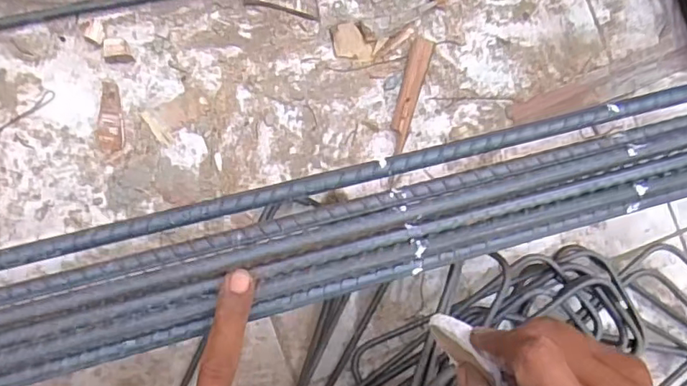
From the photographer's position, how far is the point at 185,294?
1.024ft

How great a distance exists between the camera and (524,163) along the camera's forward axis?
0.34 metres

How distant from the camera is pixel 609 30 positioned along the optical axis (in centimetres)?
56.6

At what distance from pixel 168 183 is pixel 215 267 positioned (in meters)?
0.23

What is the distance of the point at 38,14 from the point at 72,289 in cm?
32.8

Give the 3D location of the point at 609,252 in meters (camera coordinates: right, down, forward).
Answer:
(0.258, 0.058, 0.550)

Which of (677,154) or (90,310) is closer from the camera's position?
(90,310)

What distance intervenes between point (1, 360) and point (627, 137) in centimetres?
38.0

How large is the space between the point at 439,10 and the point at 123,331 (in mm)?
410

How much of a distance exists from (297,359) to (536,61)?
0.37m

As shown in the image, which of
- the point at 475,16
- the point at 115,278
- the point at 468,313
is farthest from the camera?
the point at 475,16

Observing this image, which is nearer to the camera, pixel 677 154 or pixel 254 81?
pixel 677 154

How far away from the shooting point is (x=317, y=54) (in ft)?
1.75

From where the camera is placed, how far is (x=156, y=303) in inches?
12.26

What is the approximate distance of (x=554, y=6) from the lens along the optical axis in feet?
1.84

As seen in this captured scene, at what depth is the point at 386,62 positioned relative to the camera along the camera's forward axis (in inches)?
21.32

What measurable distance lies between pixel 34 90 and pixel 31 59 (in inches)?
1.13

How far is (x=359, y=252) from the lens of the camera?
32.5cm

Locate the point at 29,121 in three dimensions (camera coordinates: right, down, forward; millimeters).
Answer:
(-283, -64, 508)

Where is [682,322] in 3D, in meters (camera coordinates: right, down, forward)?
(0.328, 0.125, 0.546)

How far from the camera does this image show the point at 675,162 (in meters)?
0.35

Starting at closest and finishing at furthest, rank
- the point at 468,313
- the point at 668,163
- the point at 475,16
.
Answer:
the point at 668,163
the point at 468,313
the point at 475,16

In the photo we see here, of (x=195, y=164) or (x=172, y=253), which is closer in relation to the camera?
(x=172, y=253)
